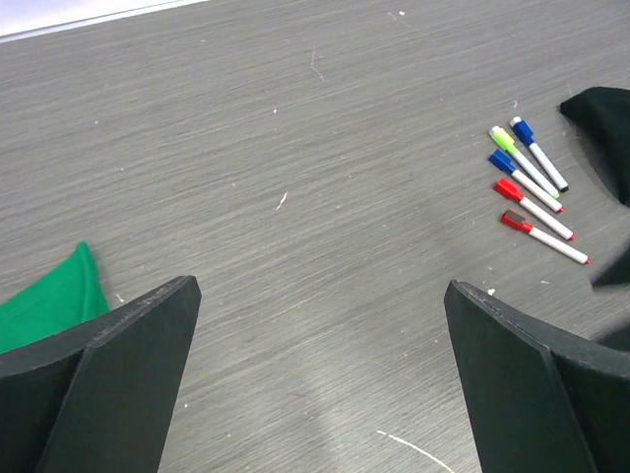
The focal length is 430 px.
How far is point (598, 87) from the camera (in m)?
0.539
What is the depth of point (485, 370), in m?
0.112
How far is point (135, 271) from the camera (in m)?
0.410
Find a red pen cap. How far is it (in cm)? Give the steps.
Pixel: (513, 219)
Opposite edges: (502, 214), (531, 229)
Apparent span = √((531 - 502)² + (229 - 214)²) = 33 px
True span ≈ 3.6 cm
Distance from the camera = focal length · true span / apparent span = 430 · 3.6 / 33 = 46.9 cm
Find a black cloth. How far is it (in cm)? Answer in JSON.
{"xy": [609, 110], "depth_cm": 50.5}
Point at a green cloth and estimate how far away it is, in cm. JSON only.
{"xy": [61, 301], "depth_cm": 37.7}
